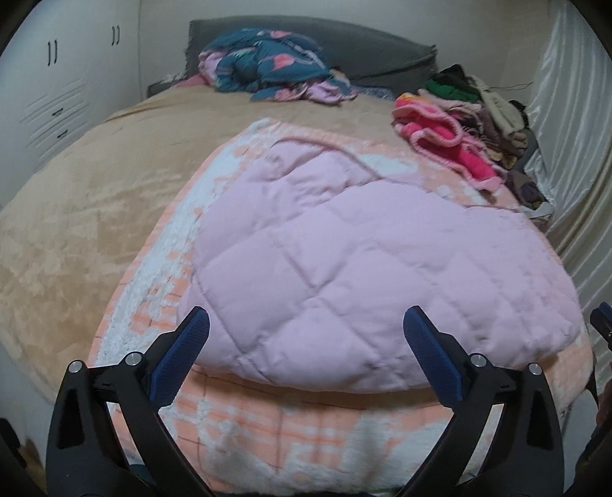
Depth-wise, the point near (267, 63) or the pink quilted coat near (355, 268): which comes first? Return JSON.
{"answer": "pink quilted coat"}
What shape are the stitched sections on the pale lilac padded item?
Roughly diamond-shaped
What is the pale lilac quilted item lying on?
An orange-and-white checked blanket
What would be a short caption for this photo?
Gripper facing a bed with piled fabrics
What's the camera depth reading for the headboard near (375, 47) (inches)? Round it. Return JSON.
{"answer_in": 54}
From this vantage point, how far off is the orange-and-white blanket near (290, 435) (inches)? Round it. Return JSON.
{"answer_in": 7}
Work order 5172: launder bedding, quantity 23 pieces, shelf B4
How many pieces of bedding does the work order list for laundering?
23 pieces
